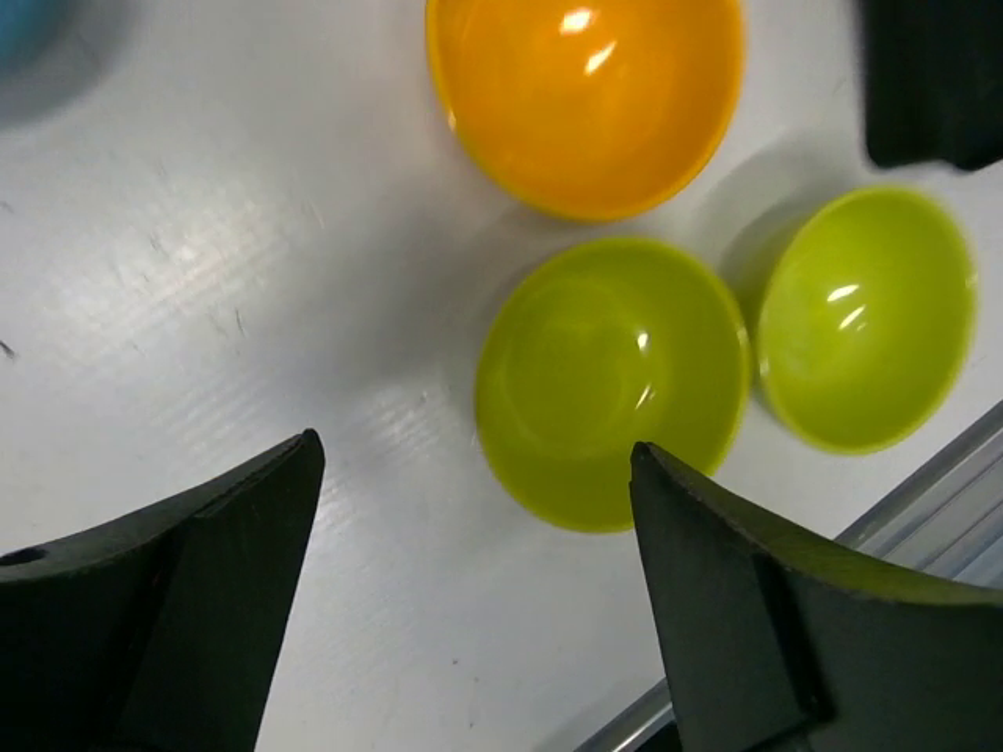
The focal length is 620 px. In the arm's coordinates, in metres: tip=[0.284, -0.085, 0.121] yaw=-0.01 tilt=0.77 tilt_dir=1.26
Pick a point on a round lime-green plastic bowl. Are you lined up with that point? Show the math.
Round lime-green plastic bowl: pixel (618, 345)
Where the gripper would land if lowered vertically: (412, 380)
Error right in the picture ~ 0.091 m
Error up in the picture ~ 0.014 m
Picture right, in the arm's axes = (cos(yaw), sin(yaw)) = (cos(-0.01), sin(-0.01)) = (1.000, -0.010)
Picture up, in the arm's axes = (-sin(yaw), cos(yaw)) = (0.010, 1.000)
Move = error right * picture right + error up * picture up = 0.091 * (1.000, -0.010) + 0.014 * (0.010, 1.000) = (0.091, 0.013) m
New position = tip + move = (0.284, -0.085) + (0.091, 0.013) = (0.375, -0.072) m
Length of the move = sqrt(0.091**2 + 0.013**2) = 0.092 m
Lined up (within 0.02 m)? 0.092 >= 0.02, so no
